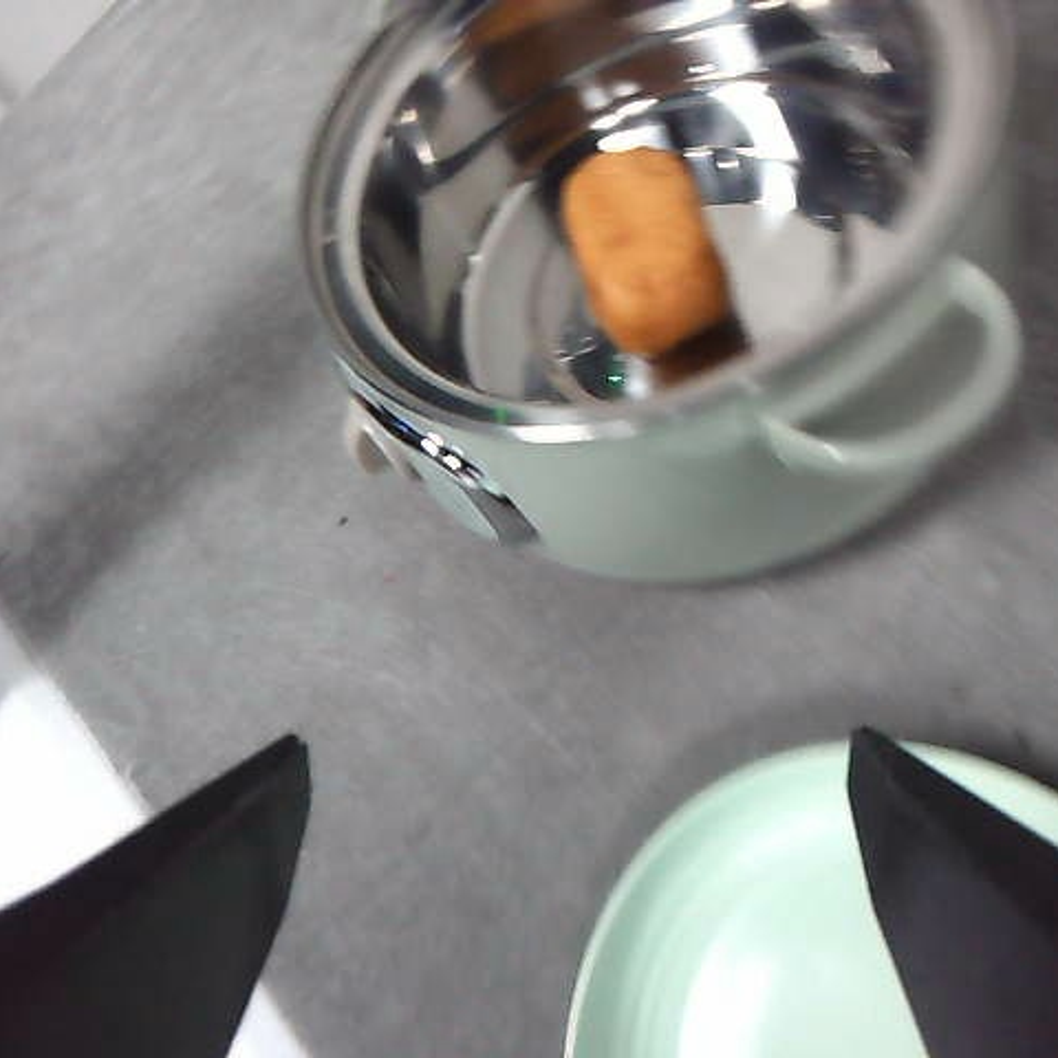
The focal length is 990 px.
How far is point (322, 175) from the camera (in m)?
0.357
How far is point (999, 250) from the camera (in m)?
0.286
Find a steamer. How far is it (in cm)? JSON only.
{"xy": [691, 441], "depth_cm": 27.6}
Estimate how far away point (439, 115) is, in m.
0.376
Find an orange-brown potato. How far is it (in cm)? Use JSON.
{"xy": [644, 243], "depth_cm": 34.5}
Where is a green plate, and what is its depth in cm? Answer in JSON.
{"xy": [770, 926], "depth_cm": 32.9}
